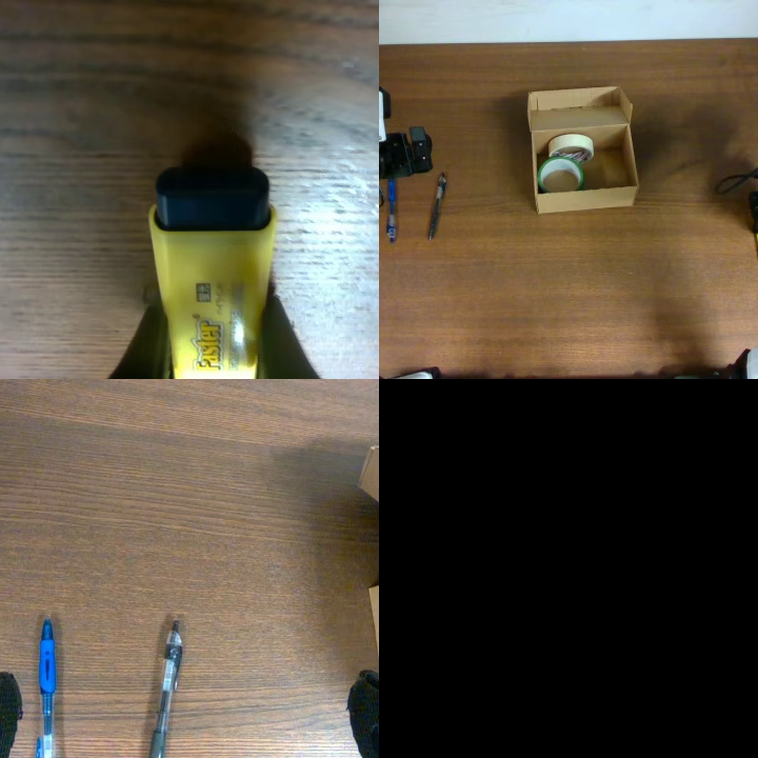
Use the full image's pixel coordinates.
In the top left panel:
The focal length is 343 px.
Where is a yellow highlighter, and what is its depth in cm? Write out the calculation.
Location: (214, 284)
Endpoints: (156, 270), (270, 270)
Size in the image = 270 - 156 = 114 px
Physical size ~ 2.3 cm
Distance from the camera = focal length * physical size / size in the image = 343 * 2.3 / 114 = 6.9 cm
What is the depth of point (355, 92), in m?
0.065
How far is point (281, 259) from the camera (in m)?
0.088
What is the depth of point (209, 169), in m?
0.066
